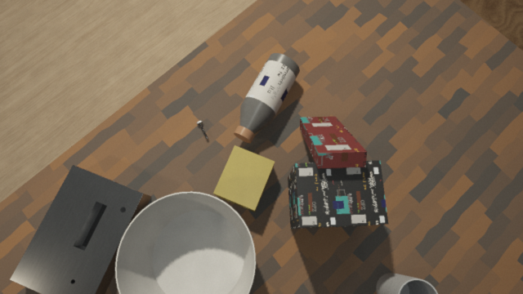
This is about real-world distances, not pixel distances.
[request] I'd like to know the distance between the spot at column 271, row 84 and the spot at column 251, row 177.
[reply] 14 cm
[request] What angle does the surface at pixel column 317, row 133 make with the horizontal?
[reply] 55°
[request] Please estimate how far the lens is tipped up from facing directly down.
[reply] 15°
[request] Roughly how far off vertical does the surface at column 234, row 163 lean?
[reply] 90°
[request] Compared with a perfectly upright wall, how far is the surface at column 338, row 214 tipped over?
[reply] 90°
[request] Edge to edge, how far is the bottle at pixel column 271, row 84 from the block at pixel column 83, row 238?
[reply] 16 cm
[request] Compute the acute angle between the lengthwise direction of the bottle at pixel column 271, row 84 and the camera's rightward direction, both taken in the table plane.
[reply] 62°
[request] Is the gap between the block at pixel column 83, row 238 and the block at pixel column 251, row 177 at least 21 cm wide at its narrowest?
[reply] no
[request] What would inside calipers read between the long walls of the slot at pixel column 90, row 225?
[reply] 2 cm
